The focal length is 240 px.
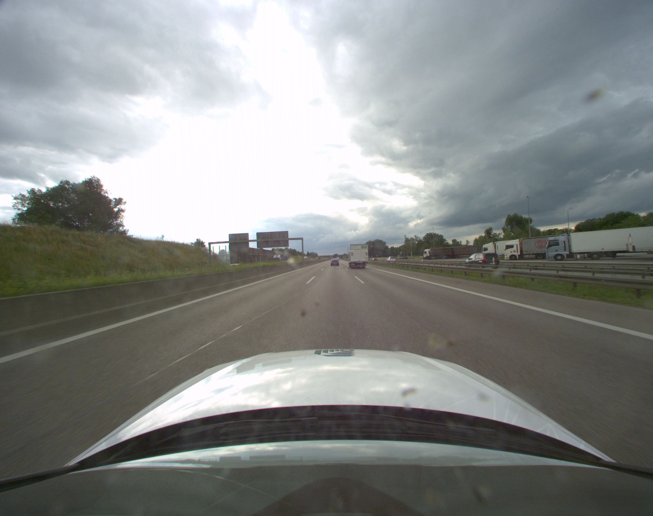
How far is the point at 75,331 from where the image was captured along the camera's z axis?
5475 millimetres

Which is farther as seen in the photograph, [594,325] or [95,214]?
[95,214]

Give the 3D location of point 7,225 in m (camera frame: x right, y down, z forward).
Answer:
(-44.92, -4.25, 33.92)

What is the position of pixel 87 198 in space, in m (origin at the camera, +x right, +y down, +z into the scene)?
(-70.22, -16.36, 70.39)

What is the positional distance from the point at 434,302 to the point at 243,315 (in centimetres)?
605

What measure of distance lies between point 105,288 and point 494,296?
12.4 meters

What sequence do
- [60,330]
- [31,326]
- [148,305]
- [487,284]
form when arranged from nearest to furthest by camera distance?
[31,326]
[60,330]
[148,305]
[487,284]

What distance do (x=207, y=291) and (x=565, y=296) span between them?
14455mm

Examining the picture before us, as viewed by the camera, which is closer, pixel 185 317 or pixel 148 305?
pixel 185 317

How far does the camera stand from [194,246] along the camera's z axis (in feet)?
252

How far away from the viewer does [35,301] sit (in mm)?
5059

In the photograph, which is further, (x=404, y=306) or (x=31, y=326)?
(x=404, y=306)

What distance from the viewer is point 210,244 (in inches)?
2604

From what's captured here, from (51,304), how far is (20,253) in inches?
1614

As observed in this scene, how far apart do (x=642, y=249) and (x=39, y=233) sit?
263 ft

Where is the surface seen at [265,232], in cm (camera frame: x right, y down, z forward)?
(-1787, -651, 6667)

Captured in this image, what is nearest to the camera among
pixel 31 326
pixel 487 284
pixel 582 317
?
pixel 31 326

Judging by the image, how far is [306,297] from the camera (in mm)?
9649

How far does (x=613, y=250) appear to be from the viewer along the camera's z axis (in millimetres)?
32920

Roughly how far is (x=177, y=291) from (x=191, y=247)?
7312 centimetres

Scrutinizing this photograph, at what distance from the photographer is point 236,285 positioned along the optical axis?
585 inches

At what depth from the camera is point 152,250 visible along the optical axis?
53886mm

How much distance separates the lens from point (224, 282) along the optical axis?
13513mm
